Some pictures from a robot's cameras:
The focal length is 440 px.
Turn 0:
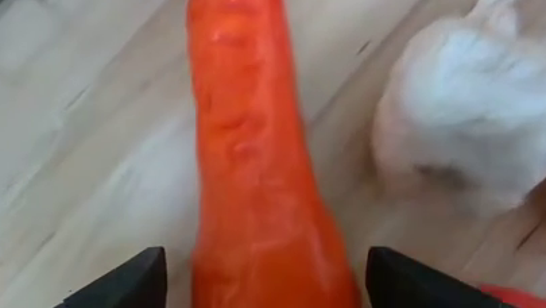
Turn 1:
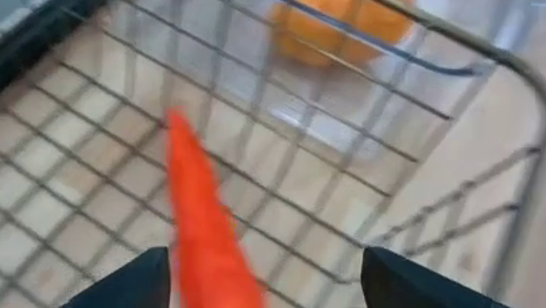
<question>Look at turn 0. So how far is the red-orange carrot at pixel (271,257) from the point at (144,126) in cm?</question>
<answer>5.6 cm</answer>
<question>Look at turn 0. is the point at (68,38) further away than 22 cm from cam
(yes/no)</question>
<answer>no</answer>
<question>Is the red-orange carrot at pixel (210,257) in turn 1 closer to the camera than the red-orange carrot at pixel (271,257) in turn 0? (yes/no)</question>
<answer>no</answer>
